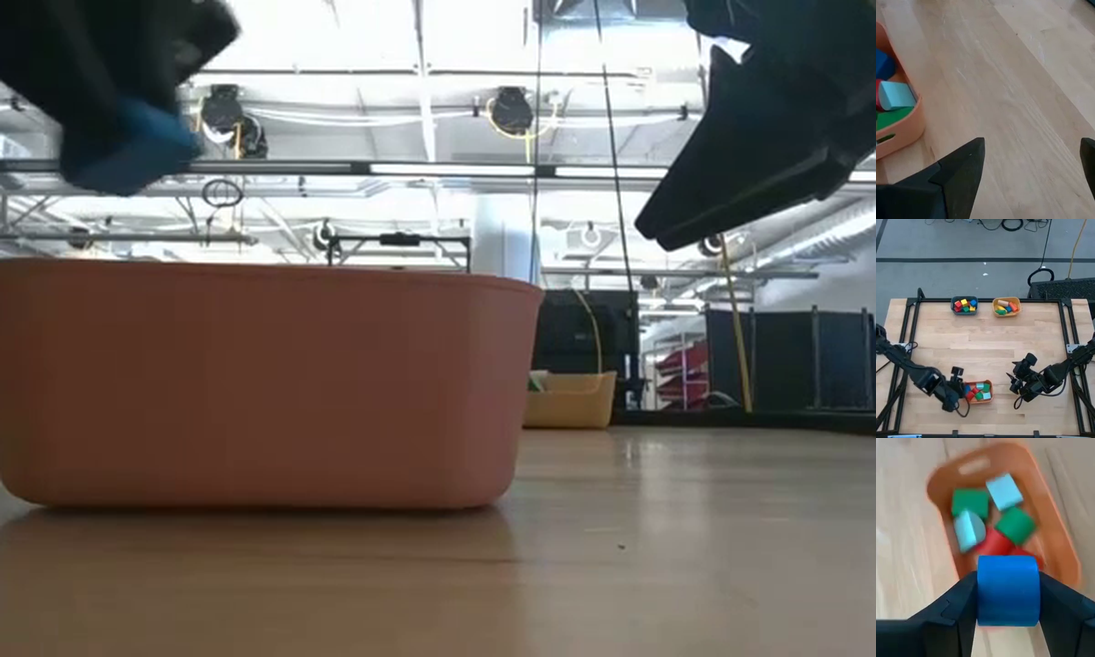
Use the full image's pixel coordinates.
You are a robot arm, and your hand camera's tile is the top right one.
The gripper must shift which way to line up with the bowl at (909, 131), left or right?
left
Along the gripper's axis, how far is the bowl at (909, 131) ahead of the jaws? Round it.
about 6 centimeters
